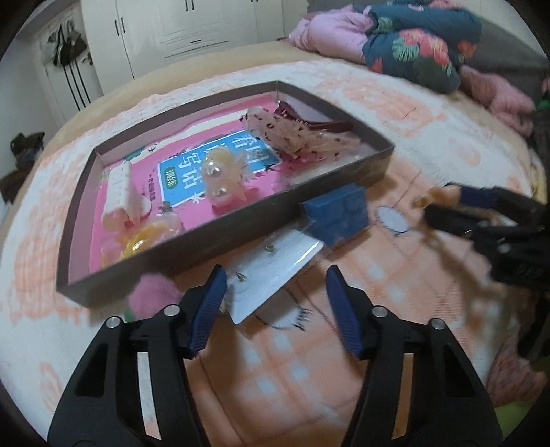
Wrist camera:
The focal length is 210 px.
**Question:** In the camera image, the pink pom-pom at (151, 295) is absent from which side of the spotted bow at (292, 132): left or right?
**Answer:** right

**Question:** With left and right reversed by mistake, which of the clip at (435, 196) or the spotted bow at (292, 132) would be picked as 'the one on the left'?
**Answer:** the clip

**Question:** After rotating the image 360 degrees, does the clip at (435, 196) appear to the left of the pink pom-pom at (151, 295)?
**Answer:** no

